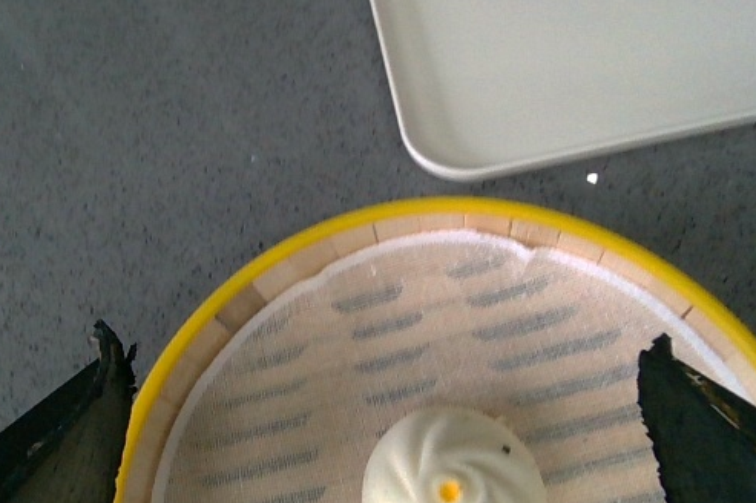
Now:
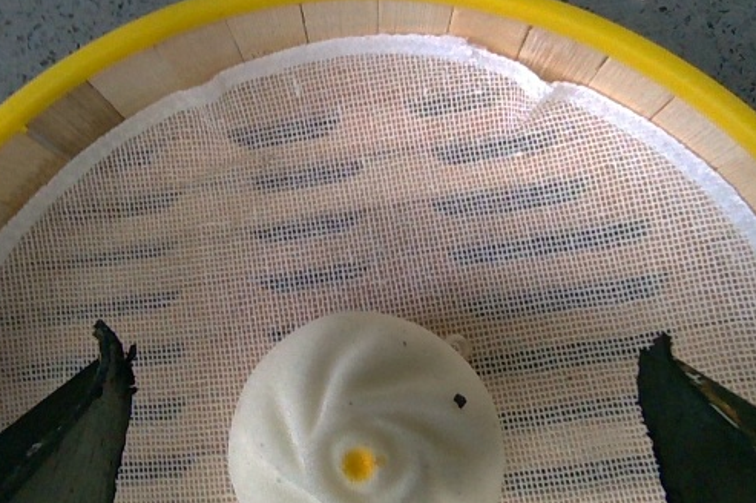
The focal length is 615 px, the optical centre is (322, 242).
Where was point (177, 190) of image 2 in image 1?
[303, 345]
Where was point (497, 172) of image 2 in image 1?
[512, 308]
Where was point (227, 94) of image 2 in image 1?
[330, 279]
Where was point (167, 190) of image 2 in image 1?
[297, 346]
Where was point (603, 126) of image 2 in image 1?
[572, 270]
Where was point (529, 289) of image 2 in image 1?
[547, 382]
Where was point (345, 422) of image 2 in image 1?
[437, 467]
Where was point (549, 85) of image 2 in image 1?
[532, 250]
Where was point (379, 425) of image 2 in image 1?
[458, 468]
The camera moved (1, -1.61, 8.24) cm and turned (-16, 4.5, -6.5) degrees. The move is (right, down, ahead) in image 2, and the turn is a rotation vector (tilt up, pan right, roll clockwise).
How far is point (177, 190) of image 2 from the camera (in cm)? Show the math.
Same point in image 1: (303, 345)
Lens distortion: small
Corrected for the turn = (303, 345) rotated by (16, -4.5, 6.5) degrees = (253, 167)
Shift in x = 253 - 177 = 76 px
Pixels from centre = 253 - 322 = -69 px
Depth = (focal length * move right - pixels from centre * move ahead) / shift = (615 * 1 - (-69) * 8.24) / 76 = (615 - (-568.56)) / 76 = 1183.56 / 76 = 15.6 cm
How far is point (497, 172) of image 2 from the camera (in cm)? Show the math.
Same point in image 1: (512, 308)
Lens distortion: small
Corrected for the turn = (512, 308) rotated by (16, -4.5, 6.5) degrees = (462, 154)
Shift in x = 462 - 497 = -35 px
Pixels from centre = 462 - 322 = 140 px
Depth = (focal length * move right - pixels from centre * move ahead) / shift = (615 * 1 - 140 * 8.24) / (-35) = (615 - 1153.6) / (-35) = -538.6 / (-35) = 15.4 cm
